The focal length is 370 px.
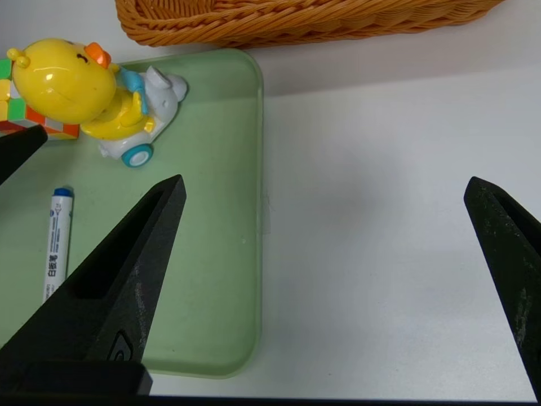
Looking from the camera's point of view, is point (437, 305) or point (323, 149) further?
point (323, 149)

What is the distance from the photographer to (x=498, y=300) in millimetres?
239

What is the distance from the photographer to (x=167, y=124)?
1.093ft

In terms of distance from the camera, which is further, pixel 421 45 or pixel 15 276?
pixel 15 276

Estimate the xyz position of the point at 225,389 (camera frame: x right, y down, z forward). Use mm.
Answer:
(-34, 142, 280)

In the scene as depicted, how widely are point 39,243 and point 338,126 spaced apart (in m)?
0.293

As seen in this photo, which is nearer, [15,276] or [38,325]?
[38,325]

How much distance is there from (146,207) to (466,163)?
23.7 cm

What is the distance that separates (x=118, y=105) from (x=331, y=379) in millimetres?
256

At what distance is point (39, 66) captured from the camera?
225 millimetres

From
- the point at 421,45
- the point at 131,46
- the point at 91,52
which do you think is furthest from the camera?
the point at 131,46

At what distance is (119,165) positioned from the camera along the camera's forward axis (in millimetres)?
341

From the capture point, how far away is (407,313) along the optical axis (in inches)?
9.98

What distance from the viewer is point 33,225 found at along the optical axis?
0.356 metres

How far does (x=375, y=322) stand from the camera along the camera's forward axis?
0.848 feet

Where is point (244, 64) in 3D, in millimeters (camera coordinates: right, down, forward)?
(-21, -119, 318)

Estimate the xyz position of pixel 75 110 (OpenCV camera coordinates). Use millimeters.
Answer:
(-124, -59, 242)

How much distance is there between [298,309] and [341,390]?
63 mm

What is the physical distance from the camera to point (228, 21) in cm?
23.0

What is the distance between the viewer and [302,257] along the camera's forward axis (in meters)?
0.281

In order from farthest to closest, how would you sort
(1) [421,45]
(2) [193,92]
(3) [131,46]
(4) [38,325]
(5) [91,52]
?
(3) [131,46] > (2) [193,92] > (1) [421,45] > (5) [91,52] > (4) [38,325]

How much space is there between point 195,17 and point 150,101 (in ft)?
0.279

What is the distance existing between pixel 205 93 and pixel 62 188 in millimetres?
155
